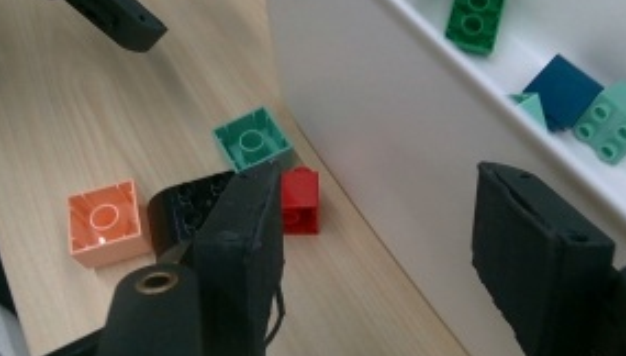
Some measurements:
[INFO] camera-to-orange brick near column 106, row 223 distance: 24 cm
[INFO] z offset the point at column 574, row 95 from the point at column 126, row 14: 5 cm
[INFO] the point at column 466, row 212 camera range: 13 cm
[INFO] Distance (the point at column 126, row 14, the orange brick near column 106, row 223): 10 cm
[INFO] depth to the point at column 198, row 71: 30 cm
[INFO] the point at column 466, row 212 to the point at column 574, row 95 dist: 17 cm
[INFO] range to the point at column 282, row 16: 20 cm
